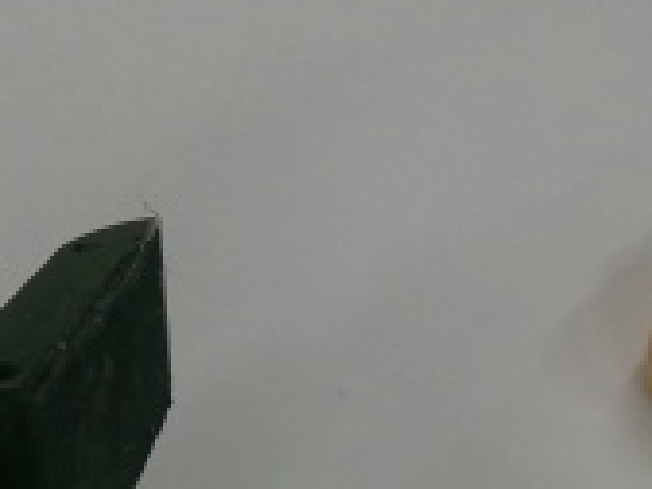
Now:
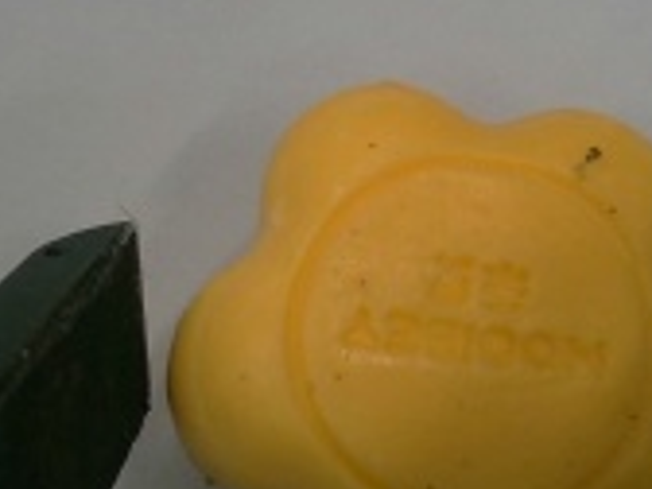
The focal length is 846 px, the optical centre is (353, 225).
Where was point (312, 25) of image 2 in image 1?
out of view
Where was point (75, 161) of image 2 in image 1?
[549, 241]
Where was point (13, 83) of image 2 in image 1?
[513, 197]
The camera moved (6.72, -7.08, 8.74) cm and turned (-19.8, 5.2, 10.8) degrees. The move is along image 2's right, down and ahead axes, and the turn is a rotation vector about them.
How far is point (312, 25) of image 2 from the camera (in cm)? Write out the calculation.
Match in image 1: out of view, so can't triangulate
Estimated depth: about 13.6 cm
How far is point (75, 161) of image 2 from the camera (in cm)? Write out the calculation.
Match in image 1: (549, 241)
Lens distortion: small
With the camera's turn undone = (549, 241) rotated by (19.8, -5.2, -10.8) degrees = (450, -90)
Shift in x = 450 - 75 = 375 px
Pixels from centre = 450 - 353 = 97 px
Depth = (focal length * move right - pixels from centre * move ahead) / shift = (846 * 6.72 - 97 * 8.74) / 375 = (5685.12 - 847.78) / 375 = 4837.34 / 375 = 12.9 cm
